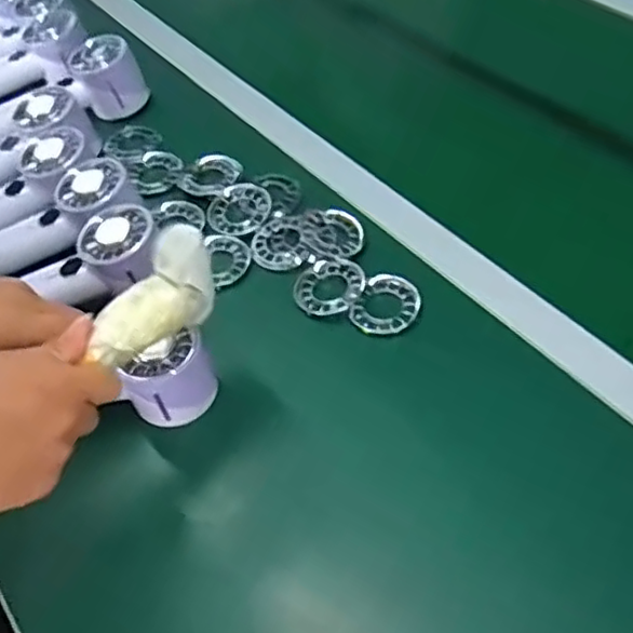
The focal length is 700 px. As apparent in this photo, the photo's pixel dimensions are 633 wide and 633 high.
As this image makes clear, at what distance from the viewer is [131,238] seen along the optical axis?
558 millimetres

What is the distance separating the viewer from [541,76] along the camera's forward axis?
3.745 ft

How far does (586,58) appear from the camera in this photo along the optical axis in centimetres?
107.0

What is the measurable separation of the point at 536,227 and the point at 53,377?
88.0cm

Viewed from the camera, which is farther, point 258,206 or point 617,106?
point 617,106

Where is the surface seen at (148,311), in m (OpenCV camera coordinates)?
(-0.104, -0.003, 0.433)

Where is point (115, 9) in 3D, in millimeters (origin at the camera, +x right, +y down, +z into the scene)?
(-284, -433, 1003)

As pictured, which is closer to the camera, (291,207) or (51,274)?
(51,274)

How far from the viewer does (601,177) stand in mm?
1054

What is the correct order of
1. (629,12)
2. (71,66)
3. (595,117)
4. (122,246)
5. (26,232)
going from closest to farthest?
1. (122,246)
2. (26,232)
3. (71,66)
4. (629,12)
5. (595,117)

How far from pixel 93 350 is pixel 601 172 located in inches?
34.51

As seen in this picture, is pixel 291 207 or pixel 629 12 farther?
pixel 629 12

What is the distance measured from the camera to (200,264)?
17.96 inches

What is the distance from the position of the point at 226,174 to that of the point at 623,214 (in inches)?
26.32

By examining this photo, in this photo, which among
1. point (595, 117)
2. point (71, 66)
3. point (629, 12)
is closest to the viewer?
point (71, 66)

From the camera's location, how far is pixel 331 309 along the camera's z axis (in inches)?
22.04

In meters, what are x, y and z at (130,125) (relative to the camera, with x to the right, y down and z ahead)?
(-0.198, -0.203, 0.753)

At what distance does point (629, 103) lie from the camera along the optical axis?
105.2 centimetres

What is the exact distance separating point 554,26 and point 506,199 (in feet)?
0.897

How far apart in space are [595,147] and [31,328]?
0.875m

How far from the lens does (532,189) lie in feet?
3.587

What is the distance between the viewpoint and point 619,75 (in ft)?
3.419

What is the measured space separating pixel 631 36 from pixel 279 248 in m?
0.715
